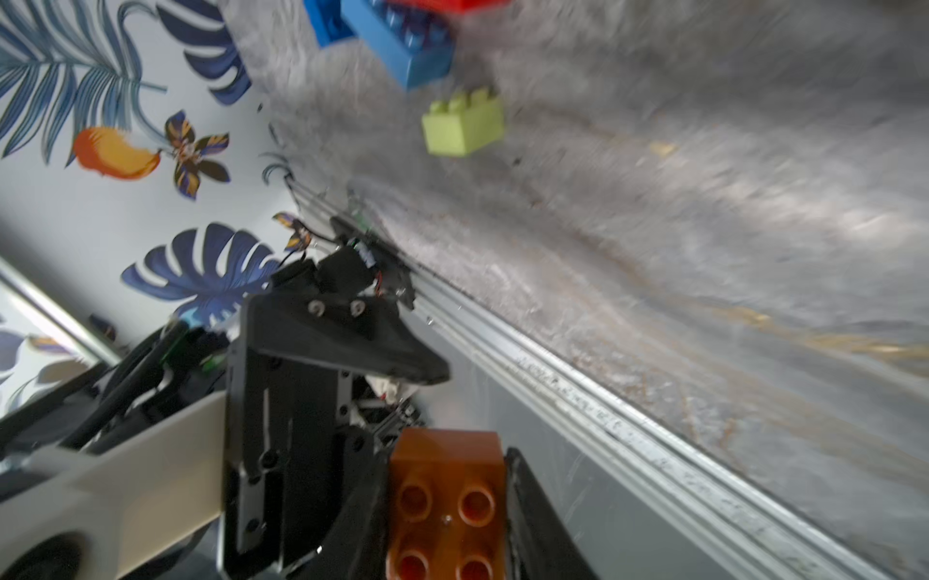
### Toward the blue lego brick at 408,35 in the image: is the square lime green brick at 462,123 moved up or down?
up

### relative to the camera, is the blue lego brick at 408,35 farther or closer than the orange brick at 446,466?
farther

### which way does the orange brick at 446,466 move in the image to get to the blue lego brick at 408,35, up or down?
up

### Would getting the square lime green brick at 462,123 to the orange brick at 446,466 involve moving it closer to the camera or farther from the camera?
closer

